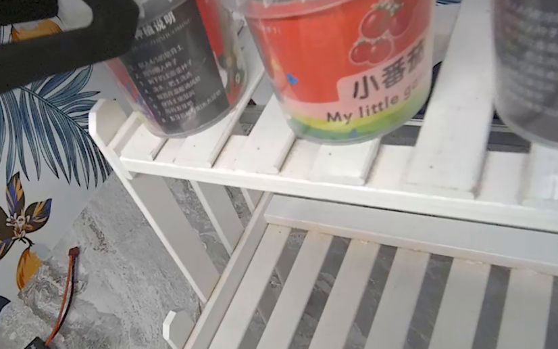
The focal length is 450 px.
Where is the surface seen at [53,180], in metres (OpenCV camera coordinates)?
(-0.349, 0.009, 0.655)

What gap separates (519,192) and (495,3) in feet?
0.159

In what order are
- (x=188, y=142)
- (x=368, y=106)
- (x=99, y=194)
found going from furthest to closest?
(x=99, y=194), (x=188, y=142), (x=368, y=106)

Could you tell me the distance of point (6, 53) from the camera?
0.120 m

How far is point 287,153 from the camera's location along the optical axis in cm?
18.0

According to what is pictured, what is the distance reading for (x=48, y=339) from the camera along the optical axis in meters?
0.484

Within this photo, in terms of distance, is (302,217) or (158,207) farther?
(302,217)

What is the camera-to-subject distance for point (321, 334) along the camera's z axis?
28.9cm

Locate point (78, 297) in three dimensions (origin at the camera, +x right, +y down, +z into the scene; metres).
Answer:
(-0.254, 0.145, 0.528)

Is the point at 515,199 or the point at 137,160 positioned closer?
the point at 515,199

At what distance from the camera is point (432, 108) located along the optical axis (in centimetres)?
17.2

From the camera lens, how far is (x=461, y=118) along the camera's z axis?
0.544 ft

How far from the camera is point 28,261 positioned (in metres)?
0.628

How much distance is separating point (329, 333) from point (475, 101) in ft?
0.555

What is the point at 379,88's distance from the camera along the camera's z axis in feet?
0.506

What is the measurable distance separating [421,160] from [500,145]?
0.034 meters

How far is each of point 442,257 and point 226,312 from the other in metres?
0.145

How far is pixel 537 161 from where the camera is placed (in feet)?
0.472

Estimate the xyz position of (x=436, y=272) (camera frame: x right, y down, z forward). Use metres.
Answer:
(0.096, 0.059, 0.302)

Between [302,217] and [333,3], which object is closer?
[333,3]

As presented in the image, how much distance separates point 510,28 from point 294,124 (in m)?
0.073

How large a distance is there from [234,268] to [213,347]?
54 millimetres

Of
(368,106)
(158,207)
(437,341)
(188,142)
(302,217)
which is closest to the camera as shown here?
(368,106)
